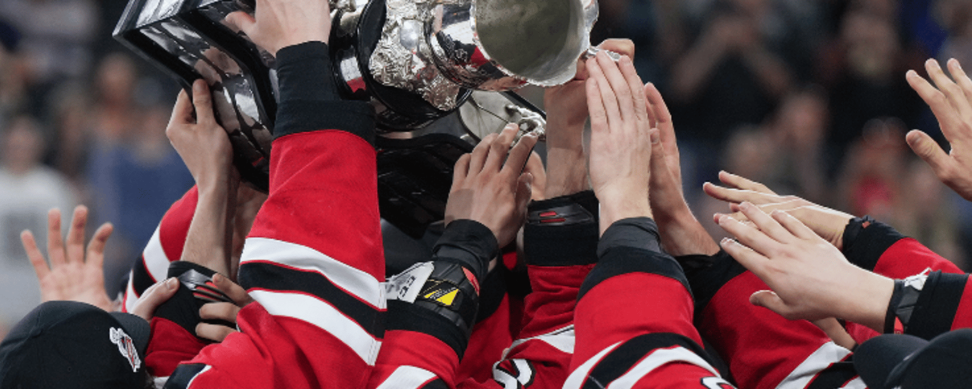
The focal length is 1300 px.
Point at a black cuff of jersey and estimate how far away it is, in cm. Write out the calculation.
Position in the image: (632, 254)
Opposite edges: (599, 258), (674, 258)
Size in the image = 674 - 599 = 75 px
Real size ~ 9.5 cm
Distance = focal length * real size / size in the image = 1300 * 9.5 / 75 = 164.7 cm
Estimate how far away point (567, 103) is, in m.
1.867
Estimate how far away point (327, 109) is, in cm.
166.0
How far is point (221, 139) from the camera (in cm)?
189.9
